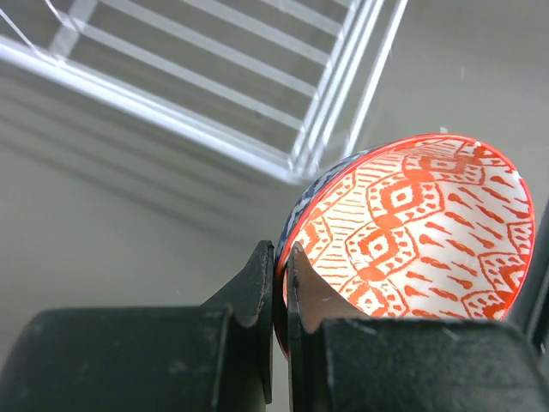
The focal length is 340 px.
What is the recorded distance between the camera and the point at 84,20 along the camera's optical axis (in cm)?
27.6

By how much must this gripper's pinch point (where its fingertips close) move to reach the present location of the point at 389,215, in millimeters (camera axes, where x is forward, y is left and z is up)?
(17, -54, 15)

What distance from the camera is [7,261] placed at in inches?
10.07

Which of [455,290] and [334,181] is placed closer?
[334,181]

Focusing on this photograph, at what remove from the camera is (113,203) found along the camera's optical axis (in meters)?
0.268

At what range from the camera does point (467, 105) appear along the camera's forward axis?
0.311m

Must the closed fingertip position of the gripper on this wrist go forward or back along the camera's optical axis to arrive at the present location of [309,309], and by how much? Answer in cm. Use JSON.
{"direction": "back", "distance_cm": 7.4}

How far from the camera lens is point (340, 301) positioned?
0.083 m

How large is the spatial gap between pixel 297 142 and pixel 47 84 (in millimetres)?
210

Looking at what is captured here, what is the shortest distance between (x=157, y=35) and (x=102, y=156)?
4.44 inches

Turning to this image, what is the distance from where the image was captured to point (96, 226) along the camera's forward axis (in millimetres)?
266

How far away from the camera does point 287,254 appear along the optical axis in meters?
0.120

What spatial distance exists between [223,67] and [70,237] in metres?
0.187

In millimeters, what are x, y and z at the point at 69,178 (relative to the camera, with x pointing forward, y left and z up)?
(266, 168, 22)

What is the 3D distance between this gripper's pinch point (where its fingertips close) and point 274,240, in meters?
0.132

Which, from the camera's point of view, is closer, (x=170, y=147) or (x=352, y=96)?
(x=170, y=147)

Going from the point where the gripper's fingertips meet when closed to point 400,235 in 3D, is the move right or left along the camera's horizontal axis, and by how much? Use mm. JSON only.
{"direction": "right", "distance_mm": 61}

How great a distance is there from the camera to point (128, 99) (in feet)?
0.903

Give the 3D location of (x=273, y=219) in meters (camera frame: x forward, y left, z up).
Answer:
(0.282, 0.005, -0.011)

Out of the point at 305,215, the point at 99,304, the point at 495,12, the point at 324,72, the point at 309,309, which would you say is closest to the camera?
the point at 309,309

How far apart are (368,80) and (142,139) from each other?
0.204m

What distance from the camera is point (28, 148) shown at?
0.867ft

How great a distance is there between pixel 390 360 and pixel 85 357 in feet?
0.094

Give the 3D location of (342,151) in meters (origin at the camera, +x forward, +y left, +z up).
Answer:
(0.294, -0.056, 0.048)

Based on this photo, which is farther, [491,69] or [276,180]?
[491,69]

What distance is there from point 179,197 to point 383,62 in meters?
0.219

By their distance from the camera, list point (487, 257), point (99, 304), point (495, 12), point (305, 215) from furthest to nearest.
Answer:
1. point (495, 12)
2. point (99, 304)
3. point (487, 257)
4. point (305, 215)
